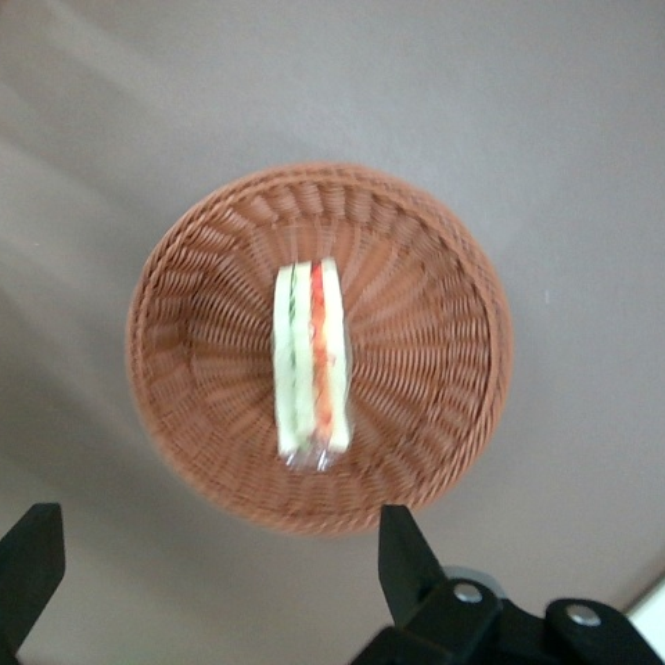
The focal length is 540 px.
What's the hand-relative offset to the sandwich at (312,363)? 4.5 centimeters to the right; 0.1 centimeters up; 20.9 centimeters forward
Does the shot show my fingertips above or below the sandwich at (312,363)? below
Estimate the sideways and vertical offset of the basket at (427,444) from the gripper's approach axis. 14.6 centimeters to the right; 7.8 centimeters down
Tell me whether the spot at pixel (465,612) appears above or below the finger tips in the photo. below
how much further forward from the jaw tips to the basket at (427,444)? 26.6 centimeters
